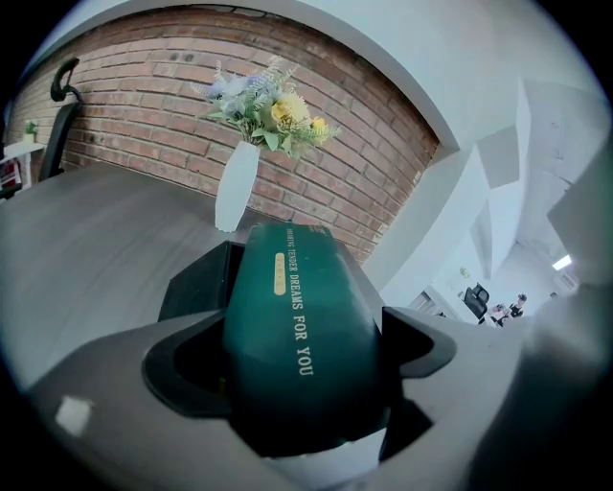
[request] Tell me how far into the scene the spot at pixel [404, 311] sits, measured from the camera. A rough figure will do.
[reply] That's 85 mm.
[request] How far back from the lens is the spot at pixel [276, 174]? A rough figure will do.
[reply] It's roughly 450 mm from the lens.
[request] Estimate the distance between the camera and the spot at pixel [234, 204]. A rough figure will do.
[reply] The camera is 298 mm from the spot at pixel [234, 204].
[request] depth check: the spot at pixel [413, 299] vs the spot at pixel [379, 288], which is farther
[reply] The spot at pixel [413, 299] is further.
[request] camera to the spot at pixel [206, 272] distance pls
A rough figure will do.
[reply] About 131 mm.
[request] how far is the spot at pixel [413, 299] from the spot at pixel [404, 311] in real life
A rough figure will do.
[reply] I get 956 mm.
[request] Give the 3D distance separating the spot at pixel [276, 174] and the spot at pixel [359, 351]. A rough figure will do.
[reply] ~500 mm
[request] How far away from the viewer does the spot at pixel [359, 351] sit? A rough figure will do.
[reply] Its depth is about 59 mm.
